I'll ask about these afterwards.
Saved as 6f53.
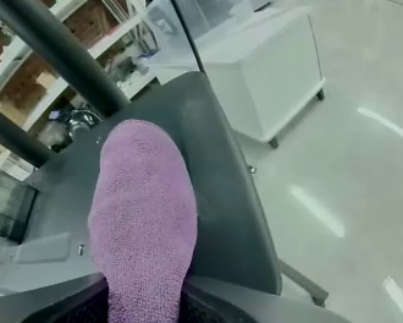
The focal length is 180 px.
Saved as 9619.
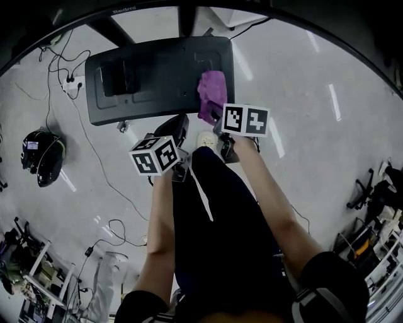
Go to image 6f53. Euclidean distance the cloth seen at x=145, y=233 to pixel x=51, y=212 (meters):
0.186
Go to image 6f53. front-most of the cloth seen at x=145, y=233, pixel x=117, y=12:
cloth seen at x=145, y=233
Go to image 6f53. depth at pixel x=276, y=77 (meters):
0.692
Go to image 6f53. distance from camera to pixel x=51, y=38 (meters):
0.150
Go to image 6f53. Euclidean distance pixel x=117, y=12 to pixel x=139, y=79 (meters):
0.833
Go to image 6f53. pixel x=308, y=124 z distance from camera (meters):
0.868
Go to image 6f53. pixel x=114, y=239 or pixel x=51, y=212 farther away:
pixel x=51, y=212
